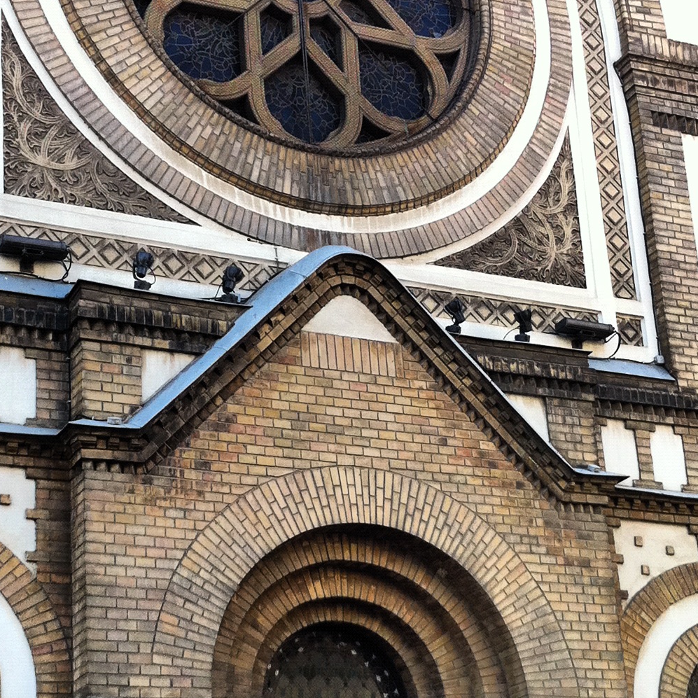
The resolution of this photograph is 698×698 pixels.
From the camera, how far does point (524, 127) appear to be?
584 inches

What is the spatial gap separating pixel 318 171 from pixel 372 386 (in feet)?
7.22

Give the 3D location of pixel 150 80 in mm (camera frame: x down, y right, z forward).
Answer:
(-2040, -1508, 13174)

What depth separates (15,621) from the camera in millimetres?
10902

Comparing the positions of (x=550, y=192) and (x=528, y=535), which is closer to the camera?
(x=528, y=535)

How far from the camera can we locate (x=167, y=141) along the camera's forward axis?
13.1 metres

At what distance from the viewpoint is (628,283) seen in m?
14.7

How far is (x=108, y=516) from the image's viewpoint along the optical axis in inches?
433

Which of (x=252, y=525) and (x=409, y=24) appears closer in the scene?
(x=252, y=525)

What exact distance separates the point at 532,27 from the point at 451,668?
5959 millimetres

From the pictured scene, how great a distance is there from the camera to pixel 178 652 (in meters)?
10.9

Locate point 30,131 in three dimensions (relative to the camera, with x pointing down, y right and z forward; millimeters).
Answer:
(-1587, -2333, 12633)

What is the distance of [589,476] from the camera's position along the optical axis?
1267cm

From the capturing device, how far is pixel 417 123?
14377 mm

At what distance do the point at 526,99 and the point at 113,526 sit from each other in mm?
5973

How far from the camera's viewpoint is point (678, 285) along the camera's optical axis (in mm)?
14741

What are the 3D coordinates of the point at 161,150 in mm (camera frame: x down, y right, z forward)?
(-1501, -1421, 13082)

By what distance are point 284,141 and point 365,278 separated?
1813mm

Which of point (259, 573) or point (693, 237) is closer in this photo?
point (259, 573)

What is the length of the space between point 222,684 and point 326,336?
255 cm

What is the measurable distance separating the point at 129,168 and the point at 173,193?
0.38 metres
